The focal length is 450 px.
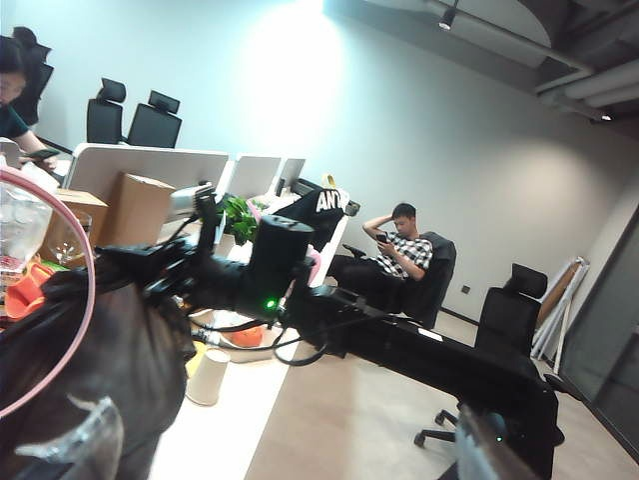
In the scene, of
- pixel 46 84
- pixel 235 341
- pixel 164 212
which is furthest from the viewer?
pixel 46 84

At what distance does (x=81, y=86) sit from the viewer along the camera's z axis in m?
4.885

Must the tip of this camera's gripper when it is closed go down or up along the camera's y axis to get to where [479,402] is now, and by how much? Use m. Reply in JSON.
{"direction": "down", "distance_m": 0.127}

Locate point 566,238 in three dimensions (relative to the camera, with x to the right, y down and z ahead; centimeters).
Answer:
(265.6, -3.2, 507.4)

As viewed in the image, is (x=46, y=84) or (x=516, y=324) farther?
(x=46, y=84)

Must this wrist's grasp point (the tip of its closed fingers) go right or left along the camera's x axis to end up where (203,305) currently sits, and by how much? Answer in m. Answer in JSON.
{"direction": "left", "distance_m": 0.128}

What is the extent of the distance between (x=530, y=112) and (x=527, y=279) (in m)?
3.028

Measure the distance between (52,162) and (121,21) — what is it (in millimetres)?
3784

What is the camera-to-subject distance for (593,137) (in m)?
4.904

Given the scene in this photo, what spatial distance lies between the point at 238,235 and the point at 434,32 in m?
4.084

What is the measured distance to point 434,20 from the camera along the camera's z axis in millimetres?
4782

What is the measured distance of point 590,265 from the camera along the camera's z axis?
500.8 centimetres

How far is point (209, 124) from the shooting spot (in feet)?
16.248

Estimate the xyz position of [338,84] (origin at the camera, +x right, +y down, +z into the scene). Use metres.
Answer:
(0.117, -1.682, 4.872)

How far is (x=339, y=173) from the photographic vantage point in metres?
5.036

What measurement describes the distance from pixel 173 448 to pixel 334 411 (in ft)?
6.053

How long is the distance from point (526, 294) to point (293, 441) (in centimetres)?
150.5

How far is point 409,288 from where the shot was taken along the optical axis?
3520 mm

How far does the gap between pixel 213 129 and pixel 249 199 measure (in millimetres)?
2223

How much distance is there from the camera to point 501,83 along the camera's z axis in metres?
4.848

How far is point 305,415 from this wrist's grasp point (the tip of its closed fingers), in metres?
2.447

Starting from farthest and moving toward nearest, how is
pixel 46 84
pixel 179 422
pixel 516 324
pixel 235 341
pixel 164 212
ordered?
pixel 46 84 → pixel 516 324 → pixel 164 212 → pixel 235 341 → pixel 179 422

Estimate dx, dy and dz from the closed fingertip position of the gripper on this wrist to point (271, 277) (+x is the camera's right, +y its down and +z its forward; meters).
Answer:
(-0.051, 0.000, 0.385)

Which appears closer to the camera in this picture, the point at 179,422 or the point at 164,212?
the point at 179,422

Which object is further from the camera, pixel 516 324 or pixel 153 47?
pixel 153 47

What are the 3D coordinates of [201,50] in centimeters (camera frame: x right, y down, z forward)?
(-134.2, -201.7, 481.7)

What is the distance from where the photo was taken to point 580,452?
320.3 cm
